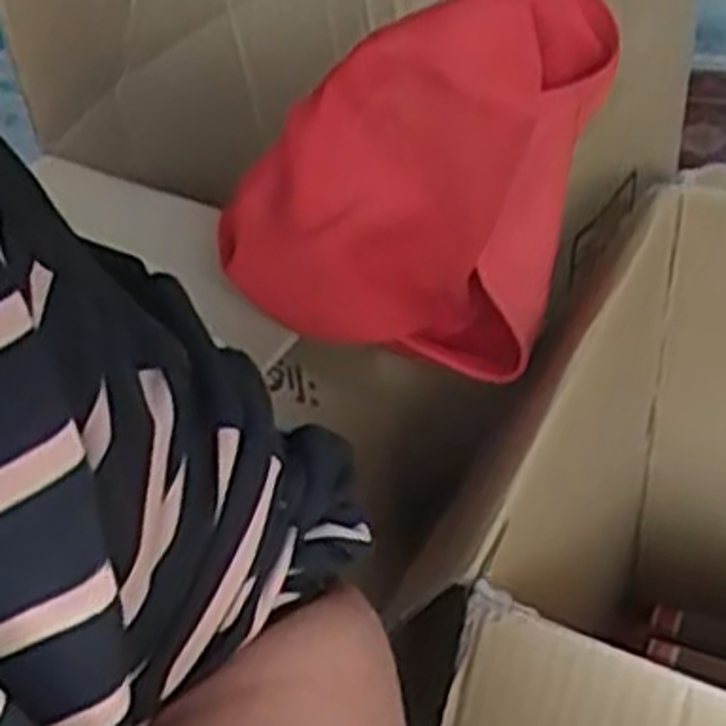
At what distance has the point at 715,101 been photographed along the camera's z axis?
1.277m

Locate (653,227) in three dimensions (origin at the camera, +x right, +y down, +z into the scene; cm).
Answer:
(16.7, -7.8, 67.7)

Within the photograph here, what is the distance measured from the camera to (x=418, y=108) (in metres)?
0.576

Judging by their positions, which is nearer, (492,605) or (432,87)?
(492,605)

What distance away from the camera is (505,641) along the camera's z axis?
0.465 metres

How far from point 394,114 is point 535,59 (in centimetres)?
9.0

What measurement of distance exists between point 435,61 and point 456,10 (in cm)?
4.5

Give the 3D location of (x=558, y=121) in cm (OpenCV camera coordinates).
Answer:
(10.1, -12.4, 60.8)

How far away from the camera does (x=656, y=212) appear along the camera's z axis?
668 millimetres

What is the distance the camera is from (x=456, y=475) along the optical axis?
0.698 metres

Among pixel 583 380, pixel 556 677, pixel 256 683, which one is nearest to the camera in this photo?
pixel 256 683

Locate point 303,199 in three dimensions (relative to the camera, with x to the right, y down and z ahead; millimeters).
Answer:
(-29, -81, 590)

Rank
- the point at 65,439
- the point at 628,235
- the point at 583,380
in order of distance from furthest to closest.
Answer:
1. the point at 583,380
2. the point at 628,235
3. the point at 65,439

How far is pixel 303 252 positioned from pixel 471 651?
217mm

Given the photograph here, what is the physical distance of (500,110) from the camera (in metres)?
0.581

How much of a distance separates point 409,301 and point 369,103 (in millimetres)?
99

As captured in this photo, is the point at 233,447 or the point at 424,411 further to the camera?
the point at 424,411

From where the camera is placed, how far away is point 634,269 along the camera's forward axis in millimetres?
705

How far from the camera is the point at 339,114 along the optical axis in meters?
0.581

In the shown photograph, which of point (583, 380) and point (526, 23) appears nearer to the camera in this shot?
point (526, 23)

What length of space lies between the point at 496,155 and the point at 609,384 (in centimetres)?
24.7

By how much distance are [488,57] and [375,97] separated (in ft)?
0.212

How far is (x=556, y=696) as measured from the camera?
1.498 ft
